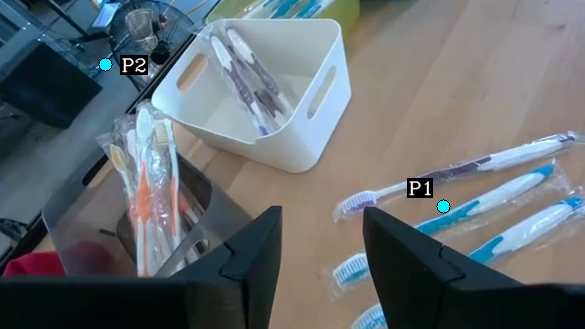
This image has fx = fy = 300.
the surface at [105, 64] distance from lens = 108.1 inches
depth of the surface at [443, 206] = 9.5 inches
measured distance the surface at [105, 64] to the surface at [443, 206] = 128.1 inches
